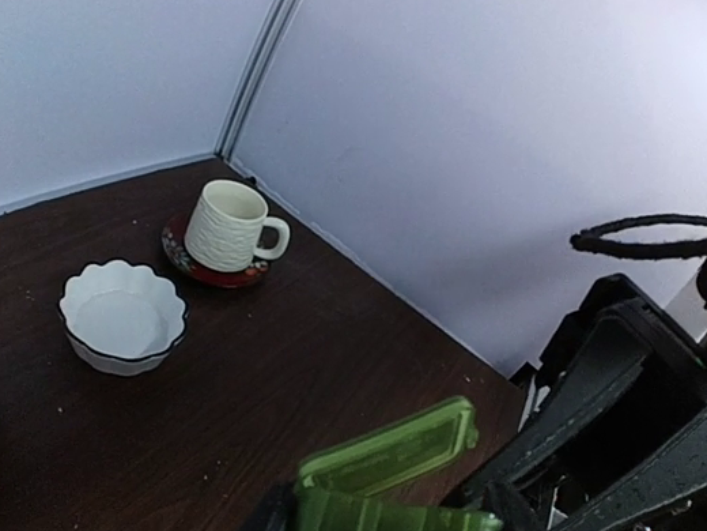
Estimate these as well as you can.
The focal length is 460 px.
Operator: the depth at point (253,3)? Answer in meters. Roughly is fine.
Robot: 0.69
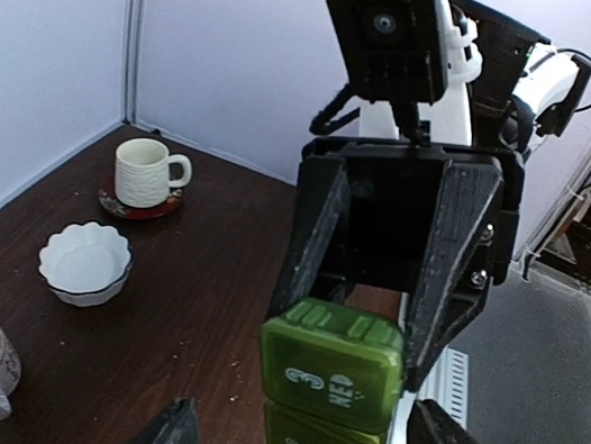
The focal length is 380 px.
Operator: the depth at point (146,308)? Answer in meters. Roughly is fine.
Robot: 0.48
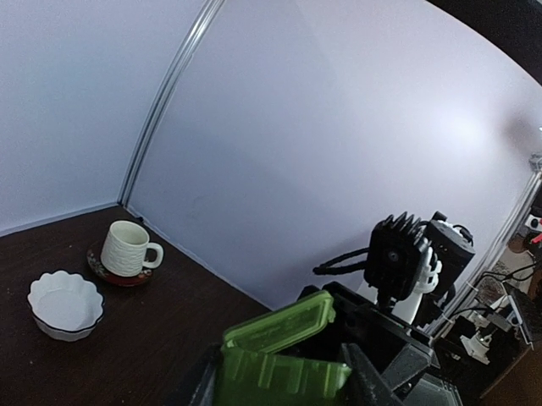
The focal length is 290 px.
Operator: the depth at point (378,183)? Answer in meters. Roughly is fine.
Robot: 0.67
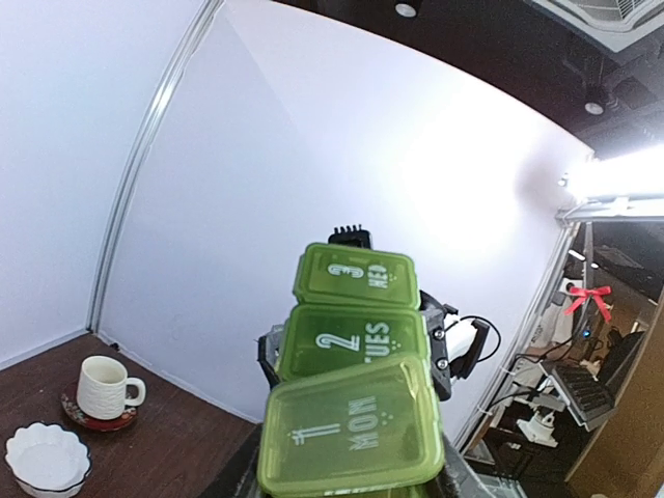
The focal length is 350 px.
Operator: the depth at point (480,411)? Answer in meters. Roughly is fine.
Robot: 0.75
